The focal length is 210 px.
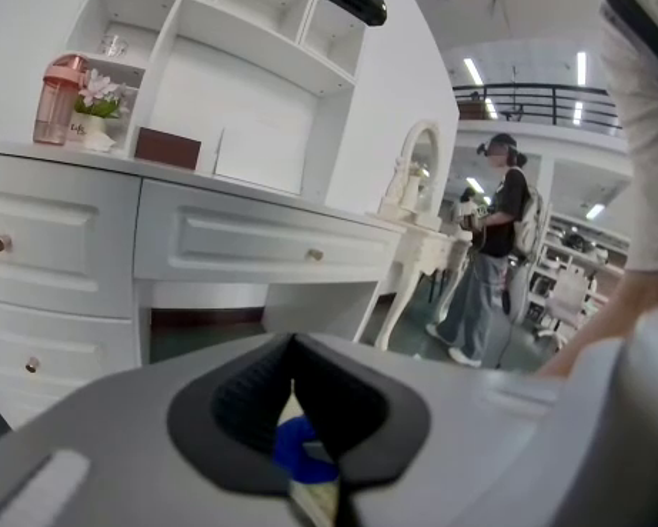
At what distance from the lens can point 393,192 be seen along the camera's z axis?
146.1 cm

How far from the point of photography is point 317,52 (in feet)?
2.423

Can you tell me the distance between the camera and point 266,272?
14.61 inches

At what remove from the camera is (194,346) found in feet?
2.774

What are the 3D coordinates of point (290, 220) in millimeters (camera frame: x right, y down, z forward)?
(-65, -73, 356)

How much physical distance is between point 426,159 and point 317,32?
1.375 metres

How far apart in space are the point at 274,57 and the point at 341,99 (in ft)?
1.070

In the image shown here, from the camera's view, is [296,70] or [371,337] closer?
[296,70]

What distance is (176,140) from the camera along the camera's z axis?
0.488 metres

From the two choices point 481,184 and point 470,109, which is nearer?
point 470,109

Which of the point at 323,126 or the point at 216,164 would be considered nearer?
the point at 216,164

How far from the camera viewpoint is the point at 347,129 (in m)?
0.766

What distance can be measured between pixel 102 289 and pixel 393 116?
5.284 feet

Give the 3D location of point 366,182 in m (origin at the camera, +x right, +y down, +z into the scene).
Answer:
(0.242, -0.498, 1.282)

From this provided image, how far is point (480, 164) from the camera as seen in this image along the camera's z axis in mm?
4337

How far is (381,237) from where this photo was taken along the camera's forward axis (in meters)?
0.551

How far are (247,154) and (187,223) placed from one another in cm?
65.6
